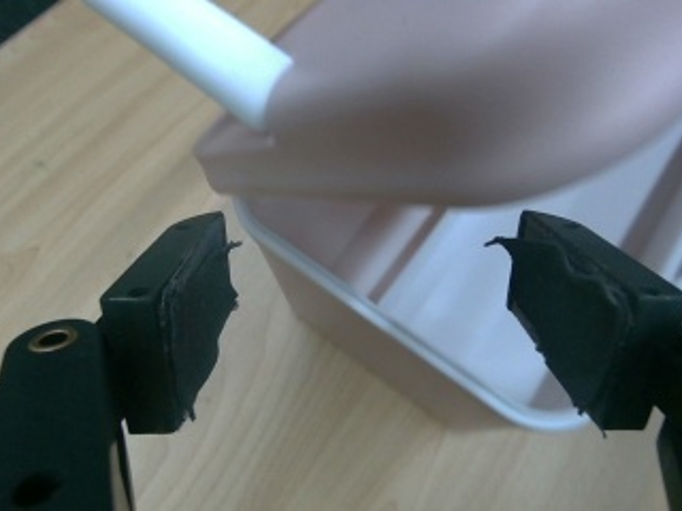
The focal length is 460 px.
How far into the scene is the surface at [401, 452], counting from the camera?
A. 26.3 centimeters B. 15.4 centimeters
A.
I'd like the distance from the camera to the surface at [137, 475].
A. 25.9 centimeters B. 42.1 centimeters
A.
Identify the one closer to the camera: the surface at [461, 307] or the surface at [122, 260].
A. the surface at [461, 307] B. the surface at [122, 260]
A.
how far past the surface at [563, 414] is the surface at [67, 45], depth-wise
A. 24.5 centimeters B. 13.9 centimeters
A.
